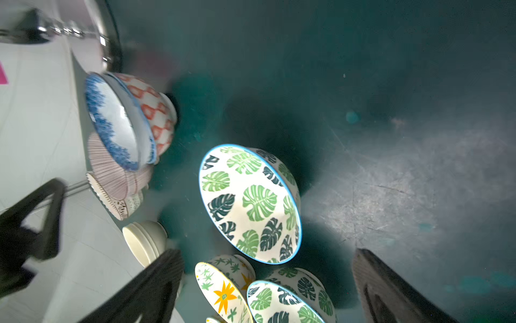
How far must the arm move sideways so the gripper is aligned with the red-diamond bowl at (159, 117)? Reply in plain English.
Answer: The lateral offset of the red-diamond bowl at (159, 117) from the gripper fingertips is 13.4 centimeters left.
In the tool frame, what's the up-or-down component of the offset to the red-diamond bowl at (159, 117) from the tool axis? Reply in plain English.
Answer: To line the gripper up with the red-diamond bowl at (159, 117) in its own frame, it must move 2.7 centimeters up.
Would the gripper still be short of the red-diamond bowl at (159, 117) after advancing 30 centimeters in the direction it points?
Answer: no
